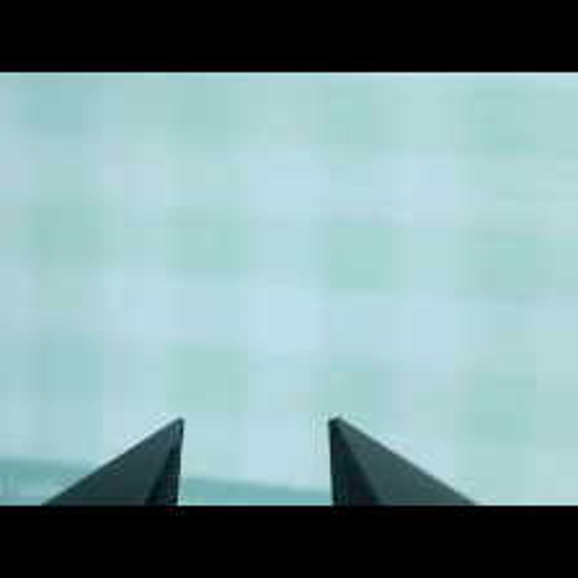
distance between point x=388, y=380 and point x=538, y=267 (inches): 4.0
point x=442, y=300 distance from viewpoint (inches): 12.8
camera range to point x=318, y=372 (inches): 12.9
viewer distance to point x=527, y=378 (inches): 12.9
